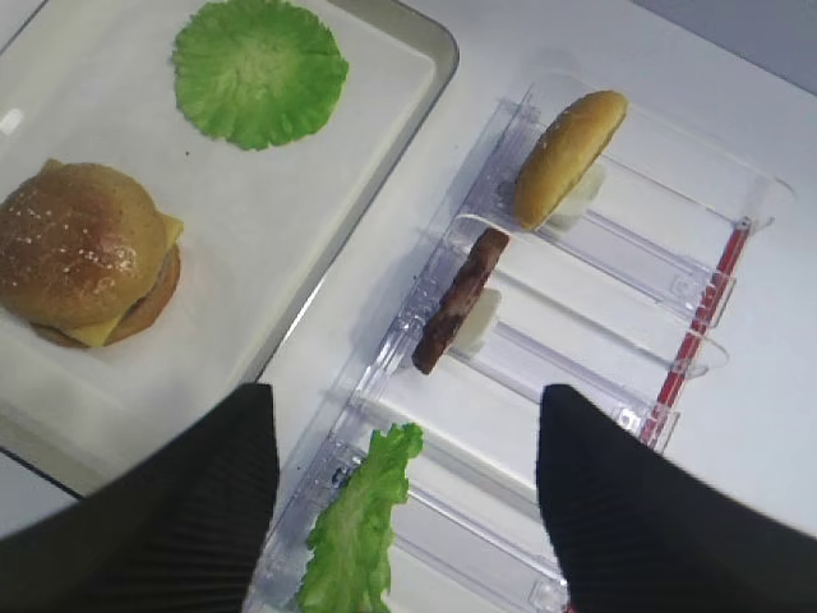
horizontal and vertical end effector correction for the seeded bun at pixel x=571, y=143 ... right: 9 centimetres / up: 2 centimetres
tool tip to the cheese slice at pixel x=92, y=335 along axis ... 20 centimetres
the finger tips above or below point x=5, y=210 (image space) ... below
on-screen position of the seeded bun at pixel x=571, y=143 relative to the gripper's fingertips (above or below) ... above
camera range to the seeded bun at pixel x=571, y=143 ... 33 centimetres
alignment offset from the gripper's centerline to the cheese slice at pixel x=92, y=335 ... left: 17 centimetres / down: 8 centimetres
